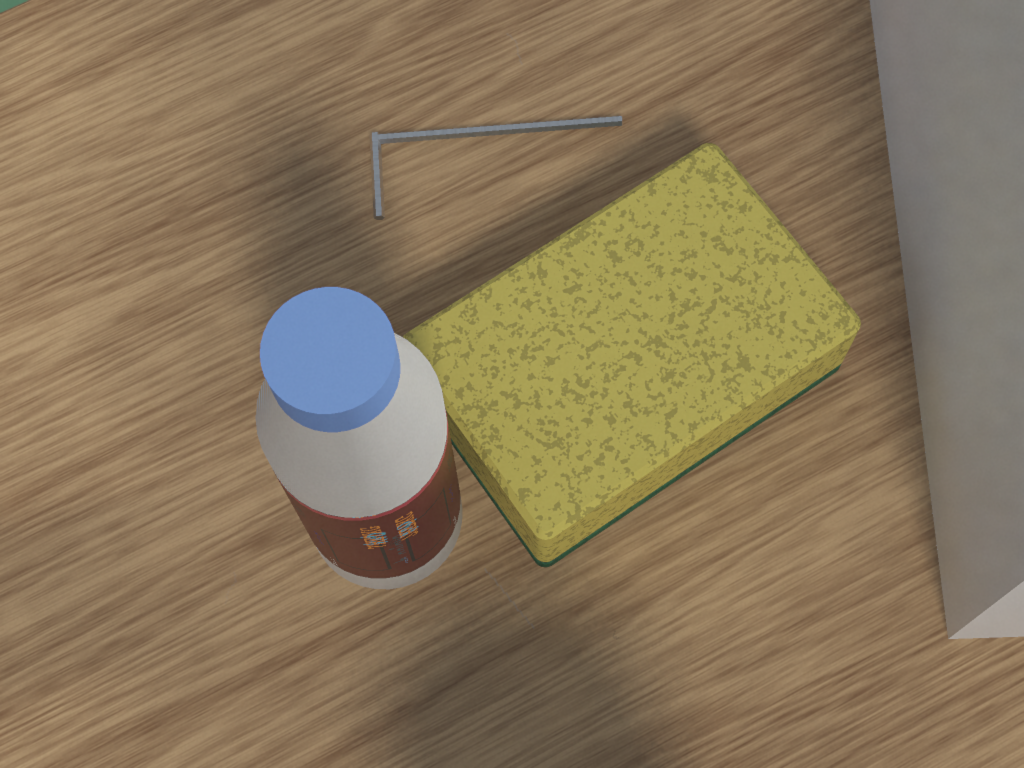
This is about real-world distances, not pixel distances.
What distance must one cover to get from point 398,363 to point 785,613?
171 millimetres

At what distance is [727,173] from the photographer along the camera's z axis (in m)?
0.479

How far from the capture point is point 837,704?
1.516ft

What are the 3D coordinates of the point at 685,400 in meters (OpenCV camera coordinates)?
(0.049, 0.005, 0.455)

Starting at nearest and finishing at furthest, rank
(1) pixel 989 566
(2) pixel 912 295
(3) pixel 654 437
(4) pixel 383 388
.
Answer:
(4) pixel 383 388 < (1) pixel 989 566 < (3) pixel 654 437 < (2) pixel 912 295

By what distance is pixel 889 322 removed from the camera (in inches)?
19.75

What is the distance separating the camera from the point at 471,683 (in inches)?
18.35

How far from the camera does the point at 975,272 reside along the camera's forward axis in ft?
1.401

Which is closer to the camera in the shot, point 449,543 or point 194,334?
point 449,543

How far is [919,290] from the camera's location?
487mm

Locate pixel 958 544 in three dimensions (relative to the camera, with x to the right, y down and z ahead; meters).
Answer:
(0.127, 0.046, 0.453)

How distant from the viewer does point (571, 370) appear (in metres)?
0.459

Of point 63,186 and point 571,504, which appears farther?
point 63,186

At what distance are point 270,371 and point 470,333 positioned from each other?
0.396 ft

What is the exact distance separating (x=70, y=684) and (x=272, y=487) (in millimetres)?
82

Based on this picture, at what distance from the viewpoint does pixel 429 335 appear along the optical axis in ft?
1.520

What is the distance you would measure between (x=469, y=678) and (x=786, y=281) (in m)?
0.149
